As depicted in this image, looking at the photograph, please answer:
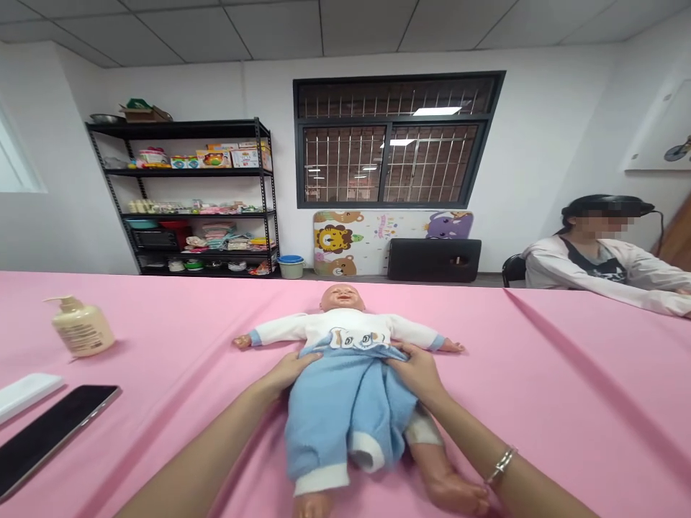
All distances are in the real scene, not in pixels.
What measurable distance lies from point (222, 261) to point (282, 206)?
1.028m

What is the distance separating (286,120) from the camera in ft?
6.306

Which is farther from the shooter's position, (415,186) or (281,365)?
(415,186)

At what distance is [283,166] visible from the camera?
2.061m

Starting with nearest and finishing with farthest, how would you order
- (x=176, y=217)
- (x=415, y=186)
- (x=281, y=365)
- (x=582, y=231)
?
(x=281, y=365) < (x=582, y=231) < (x=176, y=217) < (x=415, y=186)

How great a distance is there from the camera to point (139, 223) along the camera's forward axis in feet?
6.940

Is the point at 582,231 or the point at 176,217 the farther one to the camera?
the point at 176,217

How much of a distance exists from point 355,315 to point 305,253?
1.929m

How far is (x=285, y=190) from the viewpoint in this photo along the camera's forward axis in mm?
2126

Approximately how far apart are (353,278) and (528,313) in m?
1.879

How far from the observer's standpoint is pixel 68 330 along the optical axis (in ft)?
1.306

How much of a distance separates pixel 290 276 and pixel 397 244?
1.229 meters

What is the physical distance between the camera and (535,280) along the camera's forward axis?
49.10 inches

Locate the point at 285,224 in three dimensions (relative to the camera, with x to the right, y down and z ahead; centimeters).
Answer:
(-62.5, -47.2, 227.6)

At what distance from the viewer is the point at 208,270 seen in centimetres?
234.5

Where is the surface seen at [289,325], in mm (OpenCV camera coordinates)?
(-129, 200, 509)

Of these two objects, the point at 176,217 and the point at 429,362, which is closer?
the point at 429,362

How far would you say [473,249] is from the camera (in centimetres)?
269.5

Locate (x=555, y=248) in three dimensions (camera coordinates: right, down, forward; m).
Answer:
(0.958, -0.064, 1.214)

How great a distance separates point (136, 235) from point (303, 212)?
5.970 feet

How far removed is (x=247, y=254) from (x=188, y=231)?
2.480ft

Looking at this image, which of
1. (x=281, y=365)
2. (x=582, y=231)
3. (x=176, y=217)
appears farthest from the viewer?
(x=176, y=217)

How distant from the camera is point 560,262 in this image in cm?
114.5
